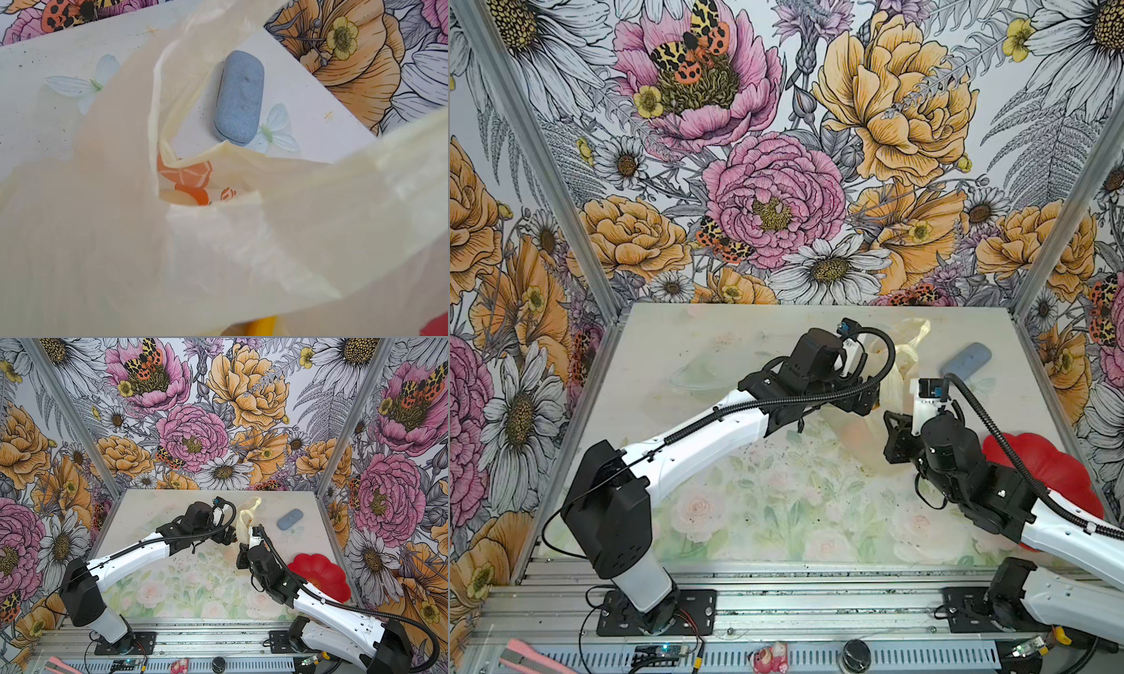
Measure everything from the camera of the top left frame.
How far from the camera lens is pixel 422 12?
0.511m

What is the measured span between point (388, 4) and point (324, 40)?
0.117 meters

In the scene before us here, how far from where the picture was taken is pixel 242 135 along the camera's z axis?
0.434 m

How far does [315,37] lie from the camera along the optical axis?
25.28 inches

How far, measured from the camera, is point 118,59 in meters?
0.481

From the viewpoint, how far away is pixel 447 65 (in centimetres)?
51.4

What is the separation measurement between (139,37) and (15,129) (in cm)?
23.5

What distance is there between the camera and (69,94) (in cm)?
42.2

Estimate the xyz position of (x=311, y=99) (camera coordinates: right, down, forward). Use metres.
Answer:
(0.139, -0.101, 0.558)

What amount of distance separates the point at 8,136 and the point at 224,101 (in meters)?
0.265

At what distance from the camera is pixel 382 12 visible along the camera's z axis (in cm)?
54.8

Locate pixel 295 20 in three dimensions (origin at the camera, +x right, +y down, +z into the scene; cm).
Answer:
(13.1, -25.5, 65.5)

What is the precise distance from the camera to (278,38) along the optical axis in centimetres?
69.9

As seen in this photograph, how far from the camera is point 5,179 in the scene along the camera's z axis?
0.328 m

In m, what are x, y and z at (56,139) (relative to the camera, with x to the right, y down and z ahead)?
(-0.201, -0.031, 0.381)

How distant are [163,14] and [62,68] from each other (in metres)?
0.203
